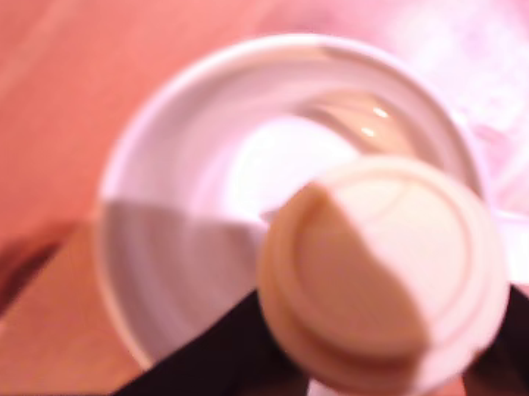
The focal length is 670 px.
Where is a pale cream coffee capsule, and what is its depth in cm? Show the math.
Location: (382, 270)
Edge pixels: (272, 334), (494, 223)
Apparent size = sqrt((494 - 272)^2 + (334 - 223)^2) = 248 px
Real size: about 3.2 cm
Depth = focal length * real size / apparent size = 670 * 3.2 / 248 = 8.6 cm
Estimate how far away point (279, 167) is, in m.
0.210
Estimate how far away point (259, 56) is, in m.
0.145
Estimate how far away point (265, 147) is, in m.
0.209
